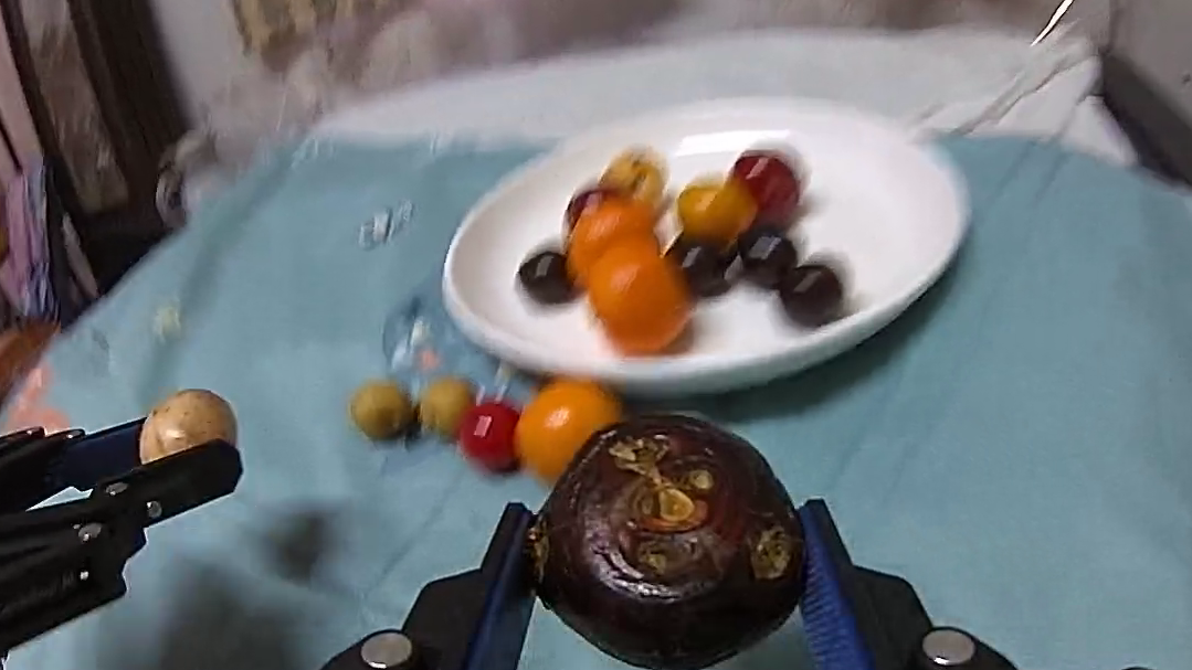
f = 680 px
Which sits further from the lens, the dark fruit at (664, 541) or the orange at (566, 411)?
orange

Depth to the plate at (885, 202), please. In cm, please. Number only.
33.7

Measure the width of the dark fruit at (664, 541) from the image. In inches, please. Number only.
1.7

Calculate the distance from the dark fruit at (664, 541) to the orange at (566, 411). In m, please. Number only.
0.141

